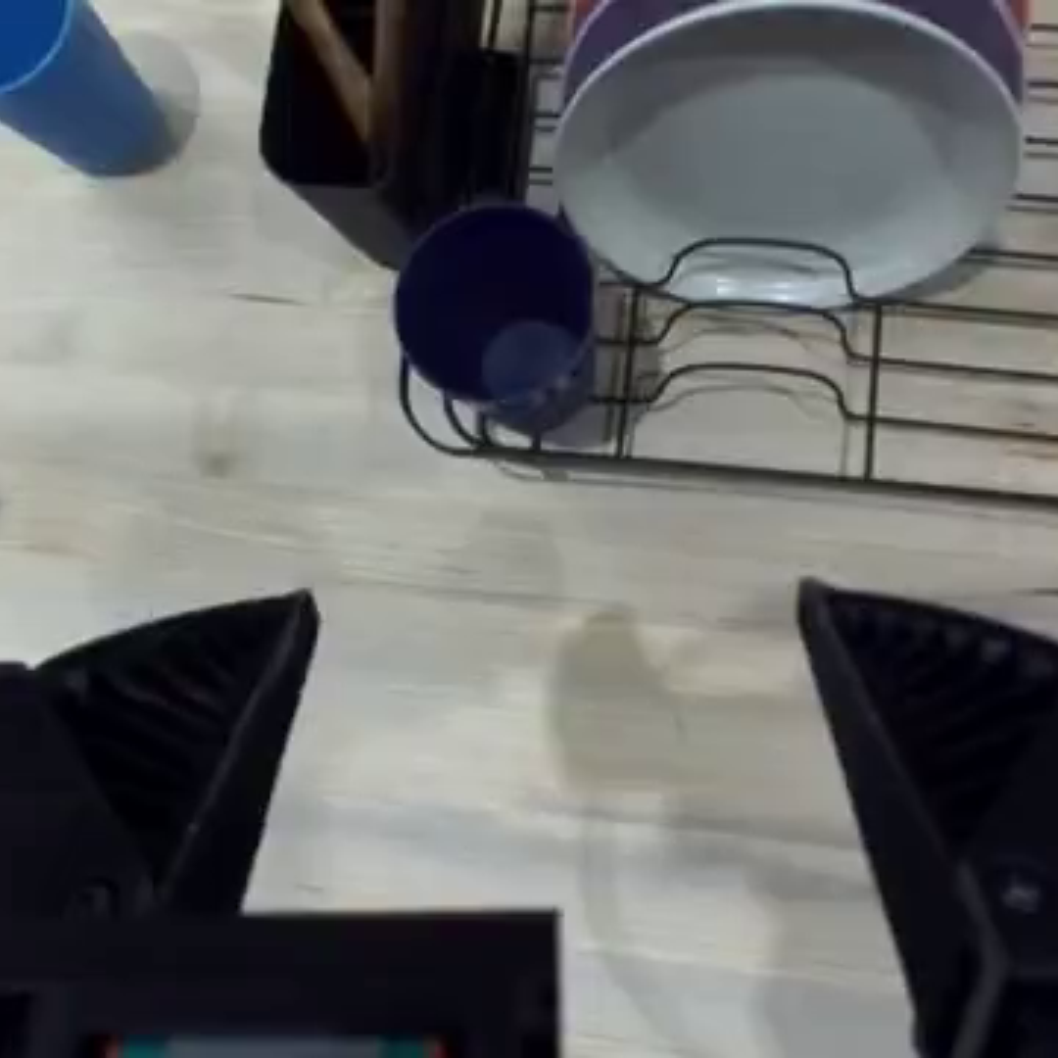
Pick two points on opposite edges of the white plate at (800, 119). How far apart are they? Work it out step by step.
Physical span: about 17.2 cm
Opposite edges: (556, 152), (1021, 152)
Apparent span = 1021 - 556 = 465 px
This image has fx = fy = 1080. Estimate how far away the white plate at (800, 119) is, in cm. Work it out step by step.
Depth = focal length * physical span / apparent span = 1080 * 17.2 / 465 = 39.9 cm
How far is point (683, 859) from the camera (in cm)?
47.7
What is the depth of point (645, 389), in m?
0.503
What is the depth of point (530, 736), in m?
0.490
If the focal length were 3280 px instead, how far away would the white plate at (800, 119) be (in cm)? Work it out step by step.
Depth = focal length * physical span / apparent span = 3280 * 17.2 / 465 = 121.3 cm
